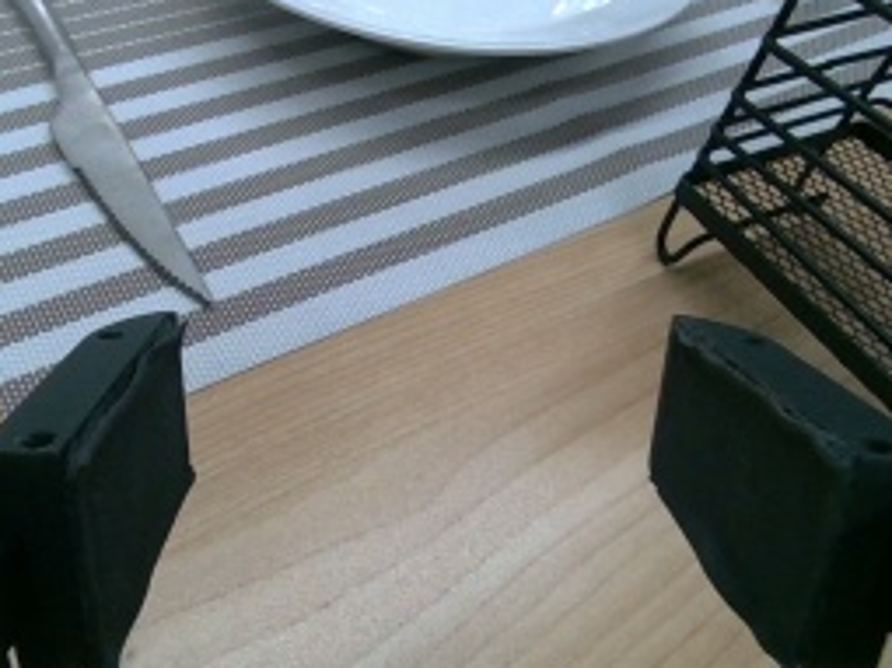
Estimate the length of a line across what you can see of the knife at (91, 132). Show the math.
True size ≈ 2.1 cm
Edges: (60, 151), (114, 119)
Size in pixels = √((114 - 60)² + (151 - 119)²) = 63 px
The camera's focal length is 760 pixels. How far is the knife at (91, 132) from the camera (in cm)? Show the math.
Depth = focal length × true size / size in pixels = 760 × 2.1 / 63 = 25.3 cm
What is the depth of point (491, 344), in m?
0.216
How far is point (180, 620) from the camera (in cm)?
16.4
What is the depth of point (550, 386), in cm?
20.8
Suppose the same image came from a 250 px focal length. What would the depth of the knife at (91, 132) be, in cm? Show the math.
Depth = focal length × true size / size in pixels = 250 × 2.1 / 63 = 8.3 cm
